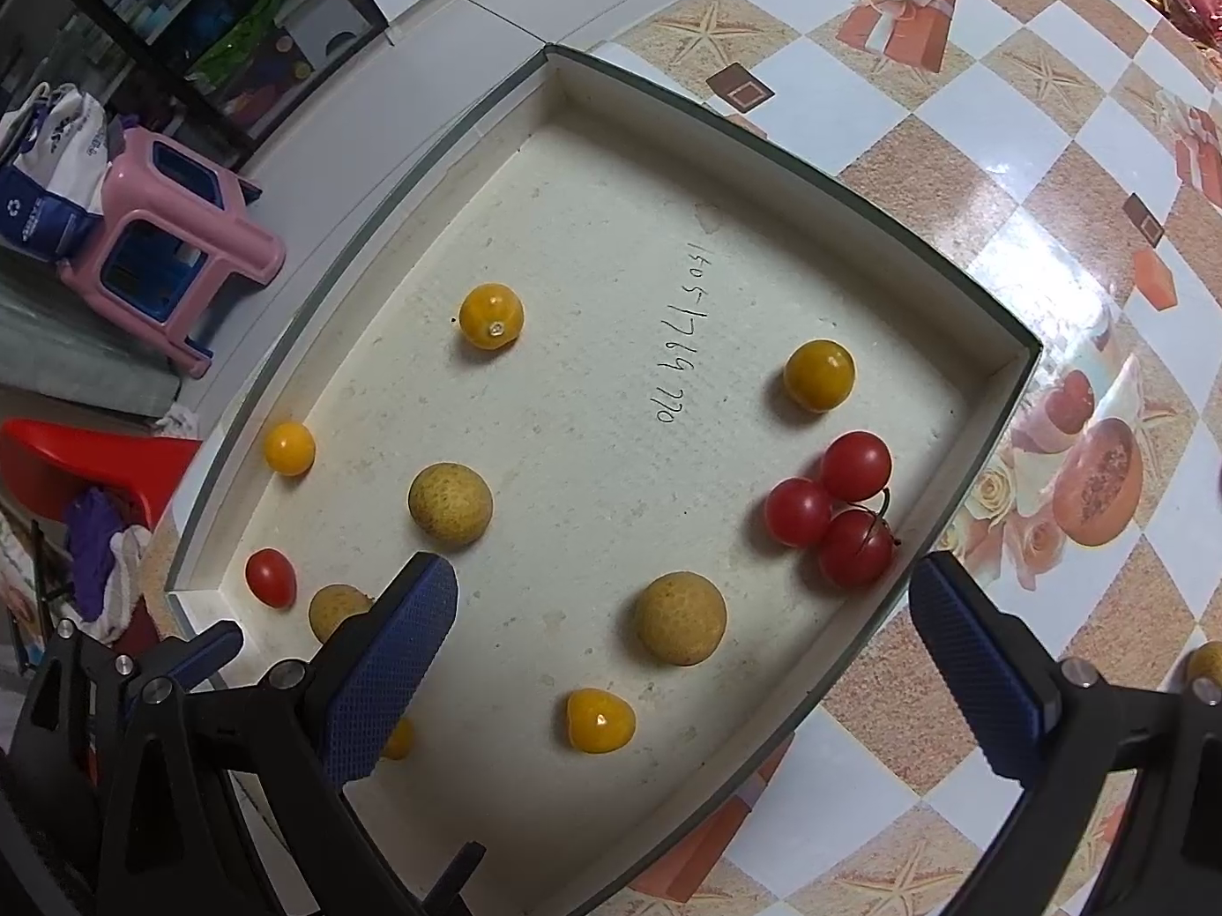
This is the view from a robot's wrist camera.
Operator: How broad is the yellow tomato at <819, 376>?
Robot: About 2.2 cm.
Operator: Distance of the yellow tomato at <819, 376> relative to the red tomato at <271, 579>?
Robot: I get 21.5 cm.
